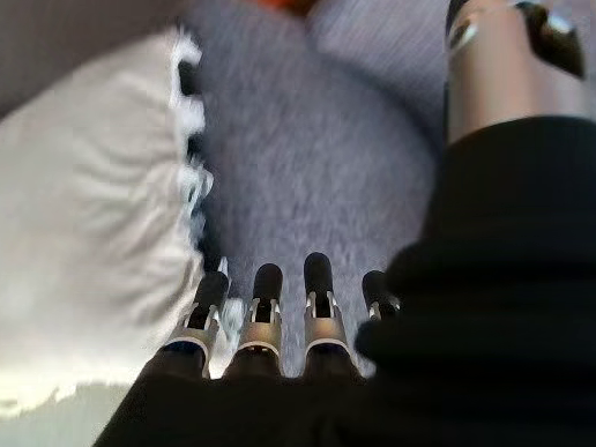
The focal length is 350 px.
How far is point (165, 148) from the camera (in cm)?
36.4
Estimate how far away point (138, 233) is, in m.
0.322
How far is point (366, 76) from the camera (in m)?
0.621
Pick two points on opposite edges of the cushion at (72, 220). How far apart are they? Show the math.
True size ≈ 31.3 cm
Endpoints: (60, 81), (88, 385)
Size in pixels = √((88 − 60)² + (385 − 81)²) = 305 px
